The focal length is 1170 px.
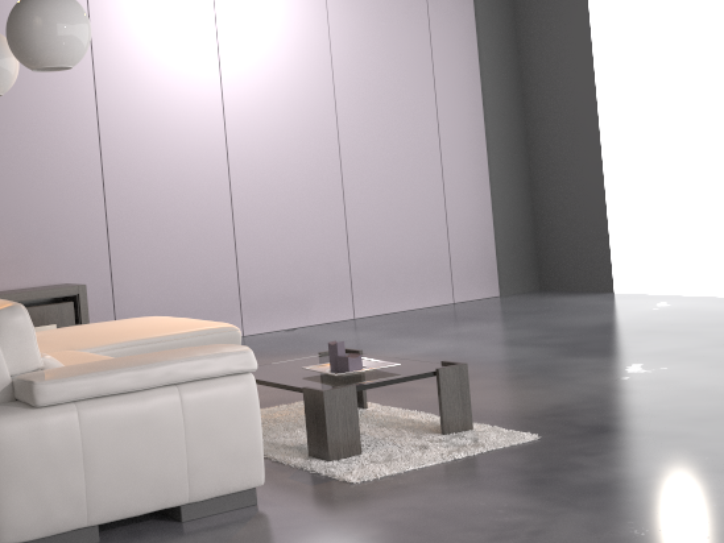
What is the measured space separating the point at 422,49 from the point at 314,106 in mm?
1184

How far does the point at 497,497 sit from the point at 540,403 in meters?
1.52

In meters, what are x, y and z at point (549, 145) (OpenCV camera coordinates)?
(1.60, -1.08, 10.07)

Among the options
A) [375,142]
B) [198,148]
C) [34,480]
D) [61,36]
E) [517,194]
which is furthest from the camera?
[517,194]

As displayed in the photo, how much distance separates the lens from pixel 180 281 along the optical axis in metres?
8.40

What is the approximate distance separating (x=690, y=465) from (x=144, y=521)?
184cm

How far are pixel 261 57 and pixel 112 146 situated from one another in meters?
1.41

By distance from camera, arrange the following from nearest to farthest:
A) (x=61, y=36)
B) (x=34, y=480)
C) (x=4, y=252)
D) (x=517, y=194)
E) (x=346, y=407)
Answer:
1. (x=34, y=480)
2. (x=61, y=36)
3. (x=346, y=407)
4. (x=4, y=252)
5. (x=517, y=194)

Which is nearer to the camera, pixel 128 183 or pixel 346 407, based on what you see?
pixel 346 407

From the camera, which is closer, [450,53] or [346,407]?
[346,407]

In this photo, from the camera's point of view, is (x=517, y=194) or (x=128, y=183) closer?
(x=128, y=183)

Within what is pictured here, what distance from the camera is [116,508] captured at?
3.66 m

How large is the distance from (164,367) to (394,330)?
4.72 metres

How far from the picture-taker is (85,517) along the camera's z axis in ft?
11.8

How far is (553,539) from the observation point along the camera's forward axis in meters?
3.39

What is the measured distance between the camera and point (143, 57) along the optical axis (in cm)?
820

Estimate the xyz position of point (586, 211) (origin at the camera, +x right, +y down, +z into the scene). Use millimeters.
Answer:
(1849, -504, 9807)

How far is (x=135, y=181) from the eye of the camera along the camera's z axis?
8.19 meters

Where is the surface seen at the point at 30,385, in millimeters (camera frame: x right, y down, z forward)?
(-1007, 347, 3529)

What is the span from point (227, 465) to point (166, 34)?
201 inches

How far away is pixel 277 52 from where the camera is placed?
8834mm

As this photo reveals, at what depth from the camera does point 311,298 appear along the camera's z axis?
29.6 feet

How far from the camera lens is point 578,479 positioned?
4016 mm
